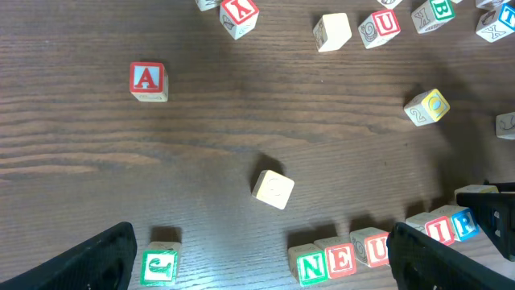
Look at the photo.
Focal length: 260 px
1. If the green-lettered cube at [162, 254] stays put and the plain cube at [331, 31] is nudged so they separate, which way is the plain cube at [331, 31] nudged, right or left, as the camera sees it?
right
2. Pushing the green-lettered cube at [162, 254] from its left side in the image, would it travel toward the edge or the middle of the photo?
the middle
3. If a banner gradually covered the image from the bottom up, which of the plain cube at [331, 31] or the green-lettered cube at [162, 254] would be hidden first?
the green-lettered cube
